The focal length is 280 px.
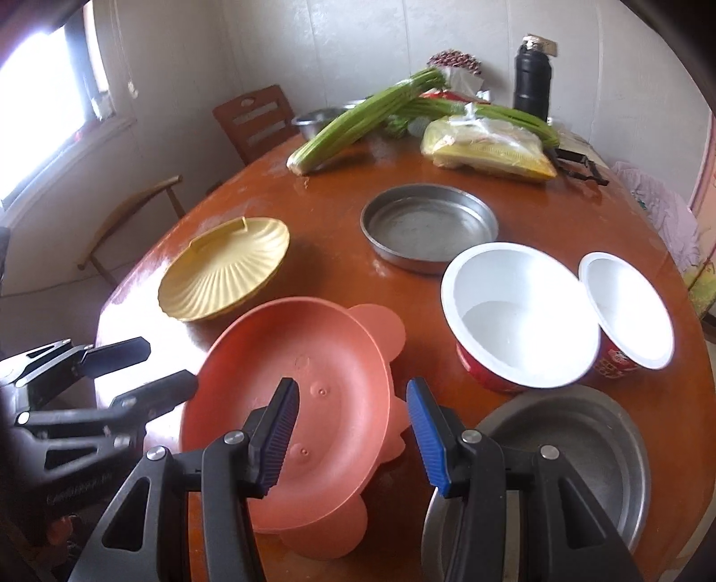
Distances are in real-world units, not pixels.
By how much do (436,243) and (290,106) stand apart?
4.218 ft

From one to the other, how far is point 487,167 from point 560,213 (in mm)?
128

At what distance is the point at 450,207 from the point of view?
0.291 m

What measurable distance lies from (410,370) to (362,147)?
1.471 ft

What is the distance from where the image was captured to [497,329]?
0.608 ft

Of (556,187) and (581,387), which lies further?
(556,187)

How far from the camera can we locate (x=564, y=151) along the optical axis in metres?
0.385

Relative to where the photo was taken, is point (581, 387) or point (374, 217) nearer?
point (581, 387)

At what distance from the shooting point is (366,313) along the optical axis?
0.183m

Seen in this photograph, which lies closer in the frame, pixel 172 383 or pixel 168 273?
pixel 172 383

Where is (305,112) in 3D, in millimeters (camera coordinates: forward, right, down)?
(1054, -237, -967)

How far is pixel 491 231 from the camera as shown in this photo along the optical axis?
244 mm

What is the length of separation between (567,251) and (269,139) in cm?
121.6

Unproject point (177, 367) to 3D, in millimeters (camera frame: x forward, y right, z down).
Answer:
(209, -161, 50)

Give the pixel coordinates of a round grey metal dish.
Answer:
(582,439)

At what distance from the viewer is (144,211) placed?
2.548 feet

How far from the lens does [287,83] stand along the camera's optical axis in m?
0.935

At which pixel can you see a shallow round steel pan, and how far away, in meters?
(430,224), 0.279 meters

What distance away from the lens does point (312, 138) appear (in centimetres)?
47.4
